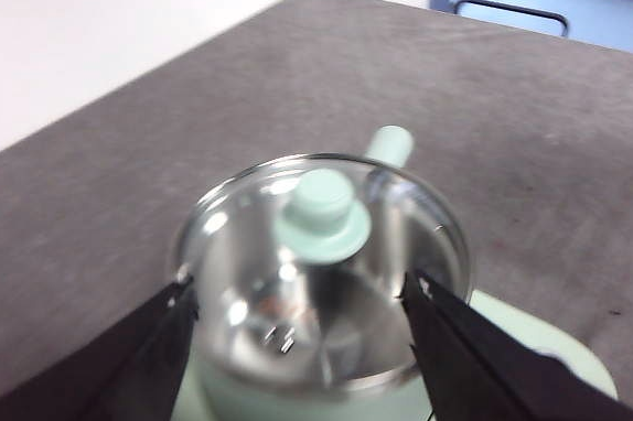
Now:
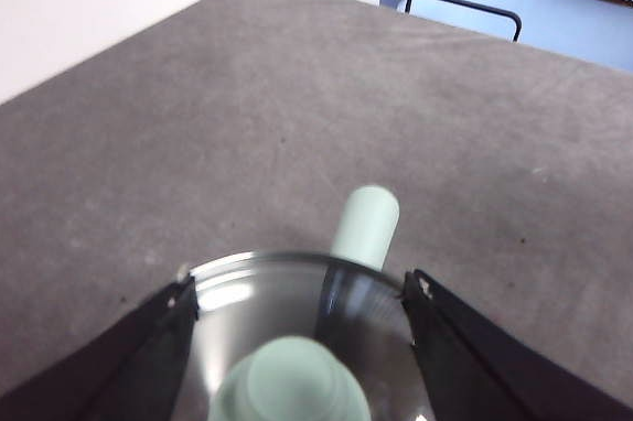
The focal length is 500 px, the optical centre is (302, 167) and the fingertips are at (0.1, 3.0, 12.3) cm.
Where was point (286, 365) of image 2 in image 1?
[323, 179]
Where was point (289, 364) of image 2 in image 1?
[325, 179]
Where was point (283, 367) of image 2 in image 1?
[322, 180]
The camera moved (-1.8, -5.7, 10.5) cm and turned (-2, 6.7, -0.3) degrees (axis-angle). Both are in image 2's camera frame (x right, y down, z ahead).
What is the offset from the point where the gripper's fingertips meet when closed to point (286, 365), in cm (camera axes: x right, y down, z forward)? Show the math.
Match in image 1: (323, 179)
Lens distortion: small
Without the rotation = (323, 179) rotated by (2, -6.7, 0.3) degrees = (264, 161)
Parallax in y = 161 - 365 = -204 px
Pixels from centre = 161 - 167 = -6 px
Depth = (focal length * move down - pixels from centre * move ahead) / parallax = (500 * (-5.7) - (-6) * 10.5) / (-204) = (-2850 - (-63)) / (-204) = -2787 / (-204) = 13.7 cm
Right of the camera = (x - centre x) * depth / focal length = (286 - 302) * 13.7 / 500 = -0.4 cm
Down from the camera = (y - centre y) * depth / focal length = (365 - 167) * 13.7 / 500 = 5.4 cm
From the fingertips = (right, down, depth) - fingertips = (-0.4, 5.4, 13.7) - (0.1, 3.0, 12.3) = (-0.5, 2.4, 1.4) cm
Would closing now pinch that exact spot? no
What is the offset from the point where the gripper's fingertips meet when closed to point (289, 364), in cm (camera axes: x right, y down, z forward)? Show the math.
Match in image 1: (325, 179)
Lens distortion: small
Without the rotation = (325, 179) rotated by (2, -6.7, 0.3) degrees = (266, 161)
Parallax in y = 161 - 364 = -203 px
Pixels from centre = 161 - 167 = -6 px
Depth = (focal length * move down - pixels from centre * move ahead) / parallax = (500 * (-5.7) - (-6) * 10.5) / (-203) = (-2850 - (-63)) / (-203) = -2787 / (-203) = 13.7 cm
Right of the camera = (x - centre x) * depth / focal length = (289 - 302) * 13.7 / 500 = -0.4 cm
Down from the camera = (y - centre y) * depth / focal length = (364 - 167) * 13.7 / 500 = 5.4 cm
From the fingertips = (right, down, depth) - fingertips = (-0.4, 5.4, 13.7) - (0.1, 3.0, 12.3) = (-0.5, 2.4, 1.4) cm
Would closing now pinch that exact spot? no
